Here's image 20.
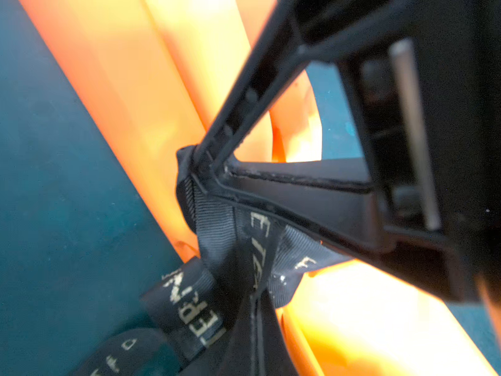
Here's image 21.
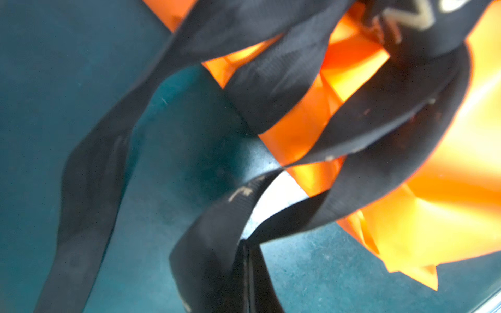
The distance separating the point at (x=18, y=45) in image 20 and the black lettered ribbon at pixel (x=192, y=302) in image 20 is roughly 189 millimetres.
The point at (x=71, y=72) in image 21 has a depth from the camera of 84 millimetres.
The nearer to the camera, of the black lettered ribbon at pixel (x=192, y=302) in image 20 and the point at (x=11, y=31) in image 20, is the black lettered ribbon at pixel (x=192, y=302) in image 20.
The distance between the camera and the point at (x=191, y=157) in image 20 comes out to 82 millimetres.
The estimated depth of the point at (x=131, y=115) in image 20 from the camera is 101 millimetres.
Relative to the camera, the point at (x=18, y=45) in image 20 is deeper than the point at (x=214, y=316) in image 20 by 35 millimetres.
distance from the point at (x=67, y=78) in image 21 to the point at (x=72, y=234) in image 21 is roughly 78 millimetres
